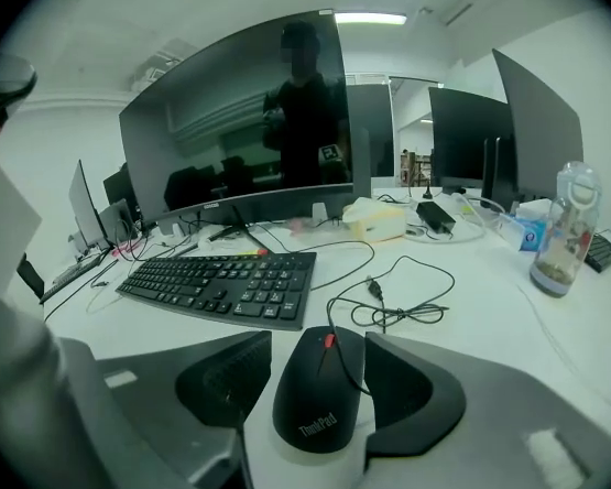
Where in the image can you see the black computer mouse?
[319, 402]

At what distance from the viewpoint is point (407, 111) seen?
11.289 ft

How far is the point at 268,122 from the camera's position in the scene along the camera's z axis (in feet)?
0.85

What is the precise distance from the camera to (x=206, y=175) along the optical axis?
12.63 inches

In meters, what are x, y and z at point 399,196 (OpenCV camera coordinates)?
(0.378, -0.200, 0.607)

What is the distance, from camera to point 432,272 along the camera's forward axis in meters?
0.20

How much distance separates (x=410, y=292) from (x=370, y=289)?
52mm

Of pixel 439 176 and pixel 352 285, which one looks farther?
pixel 439 176

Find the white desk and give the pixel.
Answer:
(579,341)

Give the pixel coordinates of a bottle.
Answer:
(564, 237)

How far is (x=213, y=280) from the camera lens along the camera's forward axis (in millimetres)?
223

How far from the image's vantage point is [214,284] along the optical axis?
21.4 centimetres

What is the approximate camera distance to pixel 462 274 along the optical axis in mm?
183

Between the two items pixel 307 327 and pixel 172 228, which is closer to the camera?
pixel 307 327

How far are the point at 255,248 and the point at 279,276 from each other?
0.15 metres

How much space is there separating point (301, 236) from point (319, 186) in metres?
0.12

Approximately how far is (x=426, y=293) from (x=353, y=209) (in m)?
0.20

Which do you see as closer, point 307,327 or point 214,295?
point 307,327

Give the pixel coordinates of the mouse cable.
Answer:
(399, 297)

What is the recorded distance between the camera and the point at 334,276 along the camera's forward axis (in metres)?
0.23

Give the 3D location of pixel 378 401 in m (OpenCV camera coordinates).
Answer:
(0.037, 0.084, 0.062)
